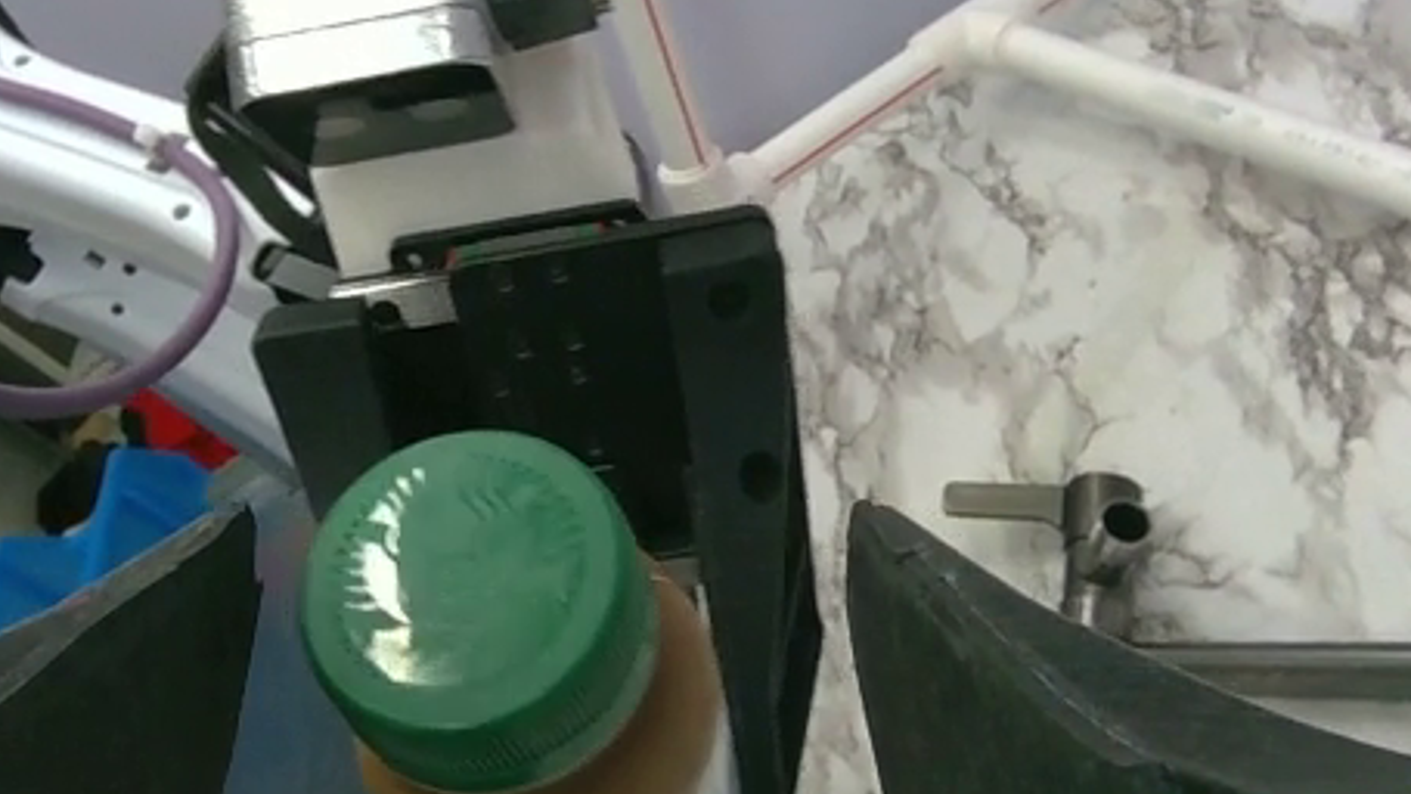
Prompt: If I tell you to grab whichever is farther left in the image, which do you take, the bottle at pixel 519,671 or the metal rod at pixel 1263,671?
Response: the bottle

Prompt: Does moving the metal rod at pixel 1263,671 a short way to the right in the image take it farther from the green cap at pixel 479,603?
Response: yes

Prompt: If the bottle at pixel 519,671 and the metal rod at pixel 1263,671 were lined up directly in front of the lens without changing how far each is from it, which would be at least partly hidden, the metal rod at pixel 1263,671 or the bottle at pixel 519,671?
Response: the metal rod

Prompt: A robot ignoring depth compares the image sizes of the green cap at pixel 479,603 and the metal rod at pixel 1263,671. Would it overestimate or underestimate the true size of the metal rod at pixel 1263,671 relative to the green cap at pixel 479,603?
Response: underestimate

